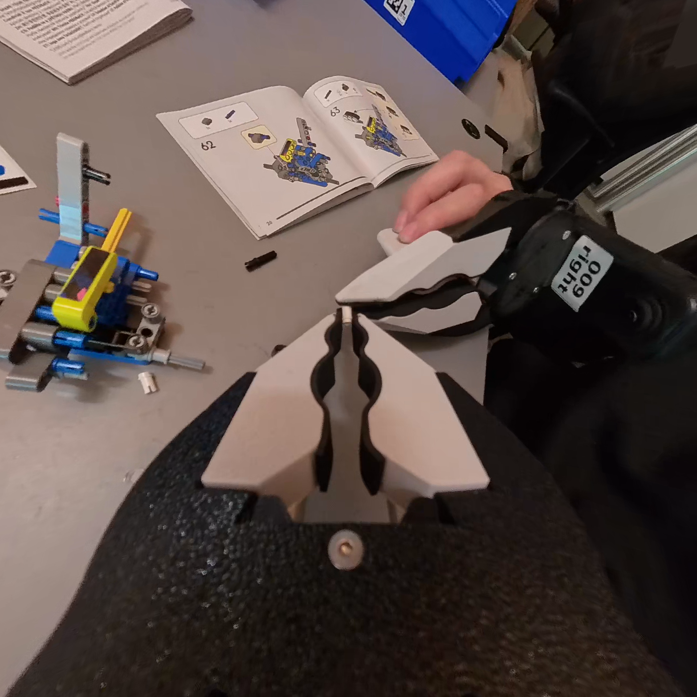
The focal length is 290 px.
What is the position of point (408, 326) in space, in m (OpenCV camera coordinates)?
(0.035, -0.013, 0.169)

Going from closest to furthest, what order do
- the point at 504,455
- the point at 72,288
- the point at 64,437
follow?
the point at 504,455 → the point at 72,288 → the point at 64,437

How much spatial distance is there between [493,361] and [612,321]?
141mm

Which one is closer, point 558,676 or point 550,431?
point 558,676

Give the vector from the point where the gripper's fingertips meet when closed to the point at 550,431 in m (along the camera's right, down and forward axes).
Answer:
(0.161, 0.081, 0.081)

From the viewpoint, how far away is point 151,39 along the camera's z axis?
21.1 cm

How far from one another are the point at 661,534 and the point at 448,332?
0.165 metres

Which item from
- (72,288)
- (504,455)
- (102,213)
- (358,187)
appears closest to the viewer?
(504,455)

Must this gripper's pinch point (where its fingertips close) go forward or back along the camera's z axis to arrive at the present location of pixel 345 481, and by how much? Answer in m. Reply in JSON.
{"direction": "forward", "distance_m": 0.019}

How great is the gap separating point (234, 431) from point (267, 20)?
39.7cm

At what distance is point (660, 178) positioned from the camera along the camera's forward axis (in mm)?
2667

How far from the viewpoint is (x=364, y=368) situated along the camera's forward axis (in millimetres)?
105

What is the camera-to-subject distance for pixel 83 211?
0.439 ft

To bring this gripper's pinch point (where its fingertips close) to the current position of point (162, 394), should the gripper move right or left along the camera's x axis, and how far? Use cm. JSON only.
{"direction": "left", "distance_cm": 9.2}

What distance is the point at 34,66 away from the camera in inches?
6.60

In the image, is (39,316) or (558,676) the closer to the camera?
(558,676)

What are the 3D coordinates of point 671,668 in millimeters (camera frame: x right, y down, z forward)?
(160, 159, 145)

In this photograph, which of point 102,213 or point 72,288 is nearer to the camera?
point 72,288

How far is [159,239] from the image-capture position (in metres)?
0.168

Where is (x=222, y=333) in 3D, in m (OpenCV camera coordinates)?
(-0.072, -0.008, 0.167)

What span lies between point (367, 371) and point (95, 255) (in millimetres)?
111

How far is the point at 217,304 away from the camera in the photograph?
171 mm

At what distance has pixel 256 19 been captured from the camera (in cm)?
27.4

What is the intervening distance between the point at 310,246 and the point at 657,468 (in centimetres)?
26.8

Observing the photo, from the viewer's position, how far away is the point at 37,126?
158 mm

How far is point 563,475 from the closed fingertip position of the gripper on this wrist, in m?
0.194

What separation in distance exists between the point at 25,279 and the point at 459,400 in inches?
6.05
